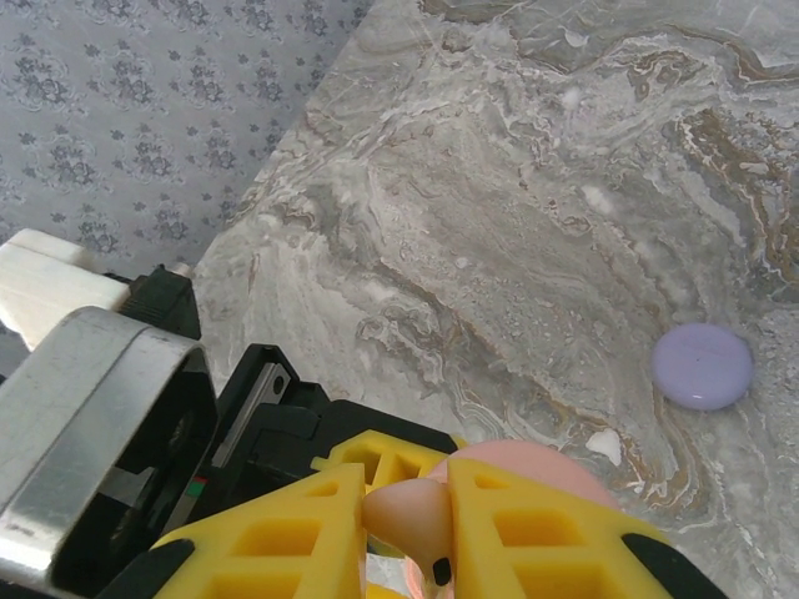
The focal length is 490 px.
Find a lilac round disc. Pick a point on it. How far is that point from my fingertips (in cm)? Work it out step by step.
Where the fingertips would meet: at (406, 484), depth ≈ 9.3 cm
Lilac round disc: at (703, 367), depth ≈ 26.5 cm
Ahead = object depth - fingertip depth = 26.5 - 9.3 = 17.2 cm
Right of the fingertips ≈ 16.5 cm
Down from the fingertips ≈ 0.2 cm
Distance = √(ahead² + right² + down²) = √(17.2² + 16.5² + 0.2²) = 23.8 cm
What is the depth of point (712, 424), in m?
0.269
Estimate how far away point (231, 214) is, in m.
0.631
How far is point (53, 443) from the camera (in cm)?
7.3
